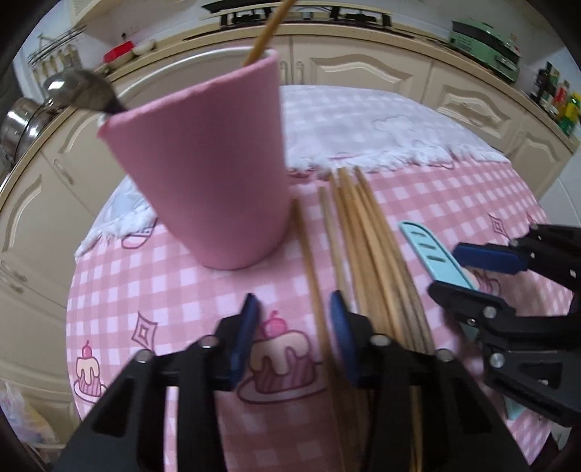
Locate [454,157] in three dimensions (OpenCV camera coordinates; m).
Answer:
(0.181, -0.096, 0.189)

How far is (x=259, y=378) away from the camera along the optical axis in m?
0.104

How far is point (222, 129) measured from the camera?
6.1 centimetres

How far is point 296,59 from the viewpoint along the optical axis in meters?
0.481

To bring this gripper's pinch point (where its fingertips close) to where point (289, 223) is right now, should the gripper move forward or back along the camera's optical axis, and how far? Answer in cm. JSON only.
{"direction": "forward", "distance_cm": 2.2}

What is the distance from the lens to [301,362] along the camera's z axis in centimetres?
10.8

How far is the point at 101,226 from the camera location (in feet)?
0.524

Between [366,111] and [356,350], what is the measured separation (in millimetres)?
259

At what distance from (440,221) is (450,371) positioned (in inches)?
5.06

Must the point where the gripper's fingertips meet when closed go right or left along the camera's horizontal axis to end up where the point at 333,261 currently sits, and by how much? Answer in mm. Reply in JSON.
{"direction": "right", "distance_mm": 25}

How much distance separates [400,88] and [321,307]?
68.1cm

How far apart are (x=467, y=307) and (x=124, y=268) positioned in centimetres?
23.3

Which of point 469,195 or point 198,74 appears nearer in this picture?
point 198,74

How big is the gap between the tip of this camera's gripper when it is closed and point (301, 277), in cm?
1.5

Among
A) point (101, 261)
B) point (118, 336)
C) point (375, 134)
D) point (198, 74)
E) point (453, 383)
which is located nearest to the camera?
point (453, 383)

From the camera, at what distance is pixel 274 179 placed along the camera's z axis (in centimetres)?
10.2

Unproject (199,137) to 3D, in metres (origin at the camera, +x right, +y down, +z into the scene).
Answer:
(-0.028, -0.032, 0.058)

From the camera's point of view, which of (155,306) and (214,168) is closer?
(214,168)

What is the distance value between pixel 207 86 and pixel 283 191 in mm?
75

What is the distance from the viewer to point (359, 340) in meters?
0.080

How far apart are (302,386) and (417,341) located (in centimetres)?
6.8

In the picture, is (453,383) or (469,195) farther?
(469,195)

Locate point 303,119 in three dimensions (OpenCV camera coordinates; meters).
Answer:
(0.011, -0.132, 0.215)

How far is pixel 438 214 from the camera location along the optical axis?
152 mm

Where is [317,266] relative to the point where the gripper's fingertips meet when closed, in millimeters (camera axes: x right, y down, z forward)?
(16, -20, 5)

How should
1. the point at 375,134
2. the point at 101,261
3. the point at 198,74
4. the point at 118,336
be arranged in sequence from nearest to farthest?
the point at 198,74
the point at 118,336
the point at 101,261
the point at 375,134

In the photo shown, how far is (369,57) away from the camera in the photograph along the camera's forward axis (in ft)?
1.412
